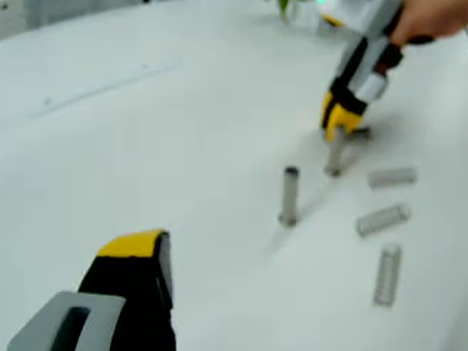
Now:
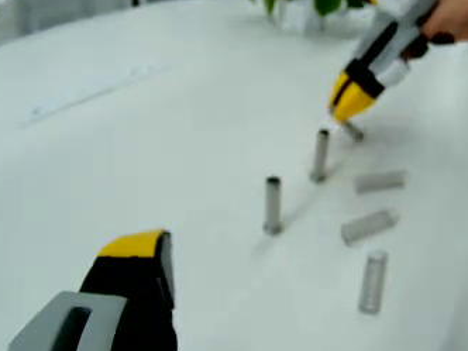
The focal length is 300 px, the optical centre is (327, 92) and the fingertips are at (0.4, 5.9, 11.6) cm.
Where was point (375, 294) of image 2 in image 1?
[389, 286]
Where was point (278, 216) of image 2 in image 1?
[294, 207]
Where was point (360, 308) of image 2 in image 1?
[374, 300]
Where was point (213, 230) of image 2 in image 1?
[221, 225]
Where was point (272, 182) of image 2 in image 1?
[290, 172]
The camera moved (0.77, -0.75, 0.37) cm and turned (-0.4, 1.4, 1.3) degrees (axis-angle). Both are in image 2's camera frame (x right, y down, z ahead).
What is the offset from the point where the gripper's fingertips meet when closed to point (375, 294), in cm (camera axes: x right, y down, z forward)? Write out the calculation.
Same point in image 1: (389, 286)
Lens distortion: too large to triangulate
Depth ≈ 18.4 cm
Right of the camera ≈ 3.5 cm
Down from the camera ≈ 15.0 cm
Offset = (right, down, depth) - fingertips = (3.5, 15.0, 18.4) - (0.4, 5.9, 11.6) = (3.1, 9.1, 6.8) cm
If I closed now, would that point be between the fingertips? no
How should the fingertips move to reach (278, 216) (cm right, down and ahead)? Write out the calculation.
Same point in image 1: (294, 207)
Lens distortion: too large to triangulate
Depth ≈ 22.2 cm
Right of the camera ≈ -3.9 cm
Down from the camera ≈ 9.9 cm
Offset = (right, down, depth) - fingertips = (-3.9, 9.9, 22.2) - (0.4, 5.9, 11.6) = (-4.3, 4.0, 10.6) cm
If I closed now, would that point be between the fingertips? no
